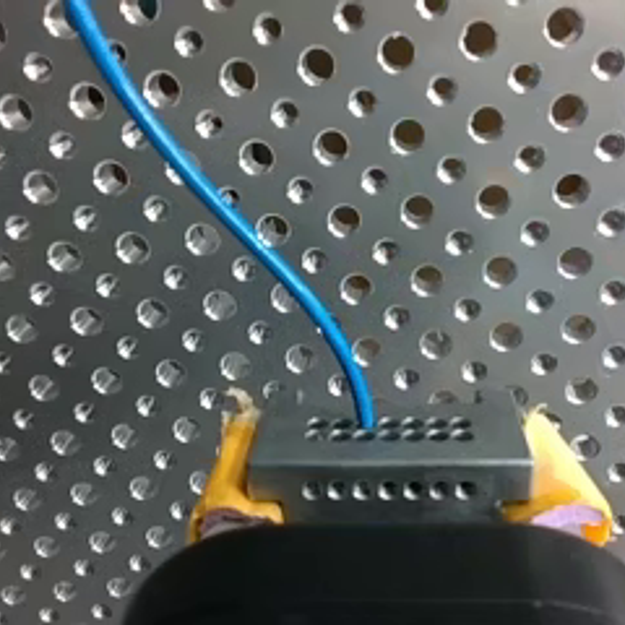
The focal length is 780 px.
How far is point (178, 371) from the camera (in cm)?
24.0
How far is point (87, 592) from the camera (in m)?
0.28
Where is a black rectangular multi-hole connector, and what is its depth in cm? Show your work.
Position in the image: (430, 467)
Opposite edges: (250, 461), (526, 454)
Apparent span = √((526 − 250)² + (461 − 454)²) = 276 px
True span ≈ 4.1 cm
Distance = focal length × true span ÷ apparent span = 780 × 4.1 ÷ 276 = 11.6 cm
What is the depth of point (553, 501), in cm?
11.8
